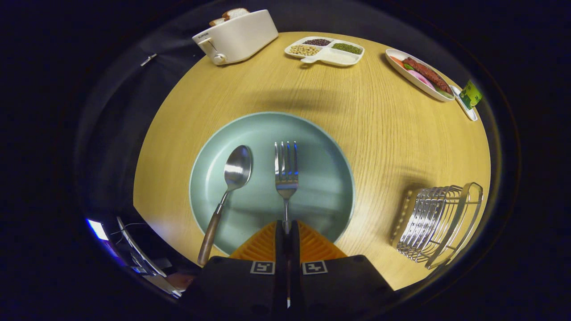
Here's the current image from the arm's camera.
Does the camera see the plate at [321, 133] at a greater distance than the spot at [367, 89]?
no
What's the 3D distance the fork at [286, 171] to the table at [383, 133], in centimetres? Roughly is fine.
around 14 centimeters
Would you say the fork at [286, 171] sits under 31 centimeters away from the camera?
yes
